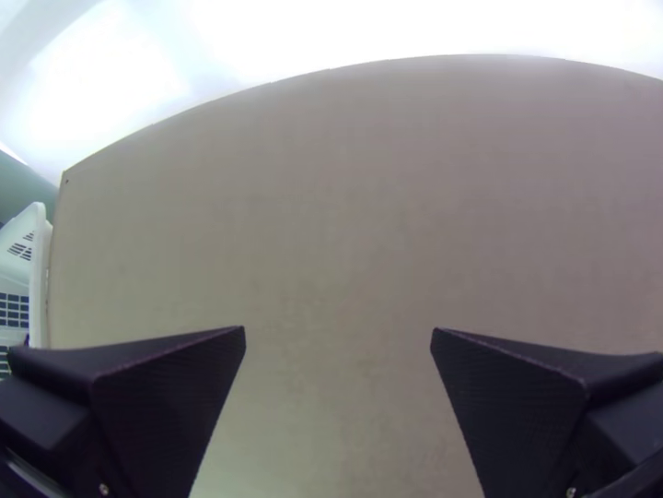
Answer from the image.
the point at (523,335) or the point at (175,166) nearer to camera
the point at (523,335)
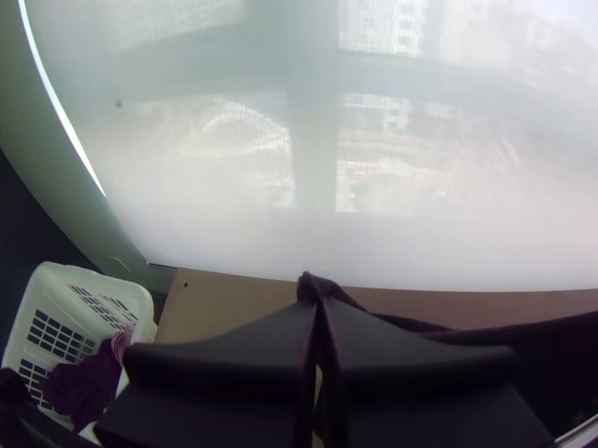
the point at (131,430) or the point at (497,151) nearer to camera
the point at (131,430)
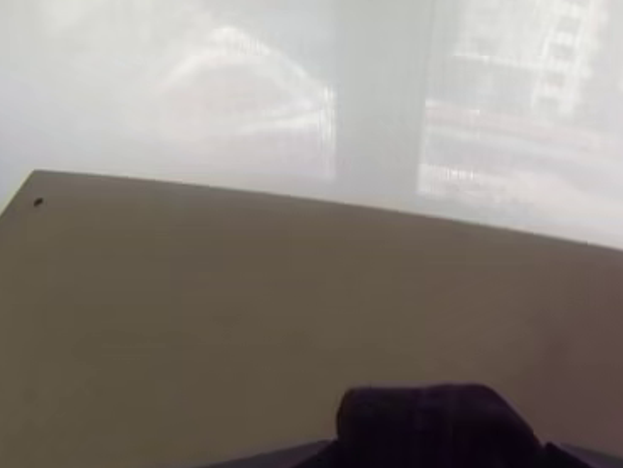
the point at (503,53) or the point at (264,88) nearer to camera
the point at (503,53)
